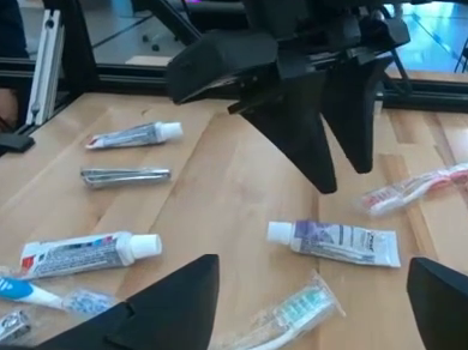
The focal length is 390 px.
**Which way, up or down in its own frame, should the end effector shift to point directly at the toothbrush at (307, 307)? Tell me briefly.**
It's down.

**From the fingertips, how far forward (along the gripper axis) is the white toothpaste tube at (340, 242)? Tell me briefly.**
16.6 cm forward.

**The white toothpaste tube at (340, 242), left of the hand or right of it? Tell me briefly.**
Pretty sure it's right.

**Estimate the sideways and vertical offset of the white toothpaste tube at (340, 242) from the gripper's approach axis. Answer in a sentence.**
It's 3.1 cm right and 7.4 cm down in the gripper's frame.

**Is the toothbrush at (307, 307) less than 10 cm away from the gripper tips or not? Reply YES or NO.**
NO

